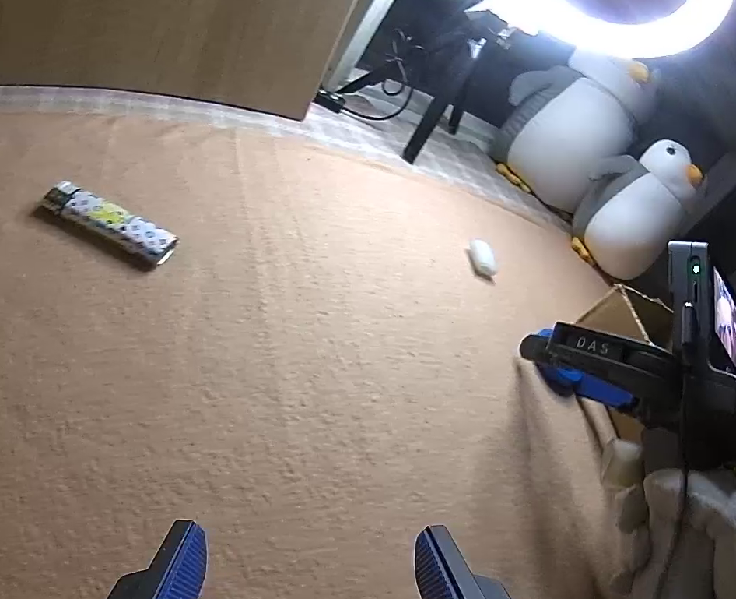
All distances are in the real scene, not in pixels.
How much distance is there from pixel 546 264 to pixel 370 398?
32.4cm

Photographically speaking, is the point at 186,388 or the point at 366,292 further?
the point at 366,292

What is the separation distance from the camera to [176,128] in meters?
0.33

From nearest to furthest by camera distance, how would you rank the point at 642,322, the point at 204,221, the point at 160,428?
1. the point at 160,428
2. the point at 204,221
3. the point at 642,322

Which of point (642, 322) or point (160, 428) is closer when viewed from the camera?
point (160, 428)

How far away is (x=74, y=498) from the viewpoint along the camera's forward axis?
0.14 meters

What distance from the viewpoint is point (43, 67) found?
300 mm

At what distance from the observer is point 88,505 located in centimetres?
14.5

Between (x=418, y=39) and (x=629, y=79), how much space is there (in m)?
0.28

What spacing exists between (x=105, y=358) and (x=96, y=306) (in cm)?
3.1

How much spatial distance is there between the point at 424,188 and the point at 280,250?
0.21m

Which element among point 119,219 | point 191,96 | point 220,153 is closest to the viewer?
point 119,219

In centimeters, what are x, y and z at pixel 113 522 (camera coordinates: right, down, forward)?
(-9.5, 8.0, 14.6)

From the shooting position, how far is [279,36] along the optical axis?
0.38 metres

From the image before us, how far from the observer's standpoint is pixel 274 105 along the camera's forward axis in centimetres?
41.8

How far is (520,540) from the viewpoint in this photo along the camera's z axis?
0.24m

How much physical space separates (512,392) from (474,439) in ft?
0.21

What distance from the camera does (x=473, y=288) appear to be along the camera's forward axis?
377 mm

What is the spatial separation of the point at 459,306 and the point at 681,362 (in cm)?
17.0

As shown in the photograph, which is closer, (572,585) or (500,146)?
(572,585)

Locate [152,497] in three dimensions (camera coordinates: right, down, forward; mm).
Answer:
(-84, 75, 161)

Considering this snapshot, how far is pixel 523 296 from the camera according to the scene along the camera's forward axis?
0.42 metres

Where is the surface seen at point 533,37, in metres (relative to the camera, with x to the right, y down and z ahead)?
(0.233, -0.372, 0.566)
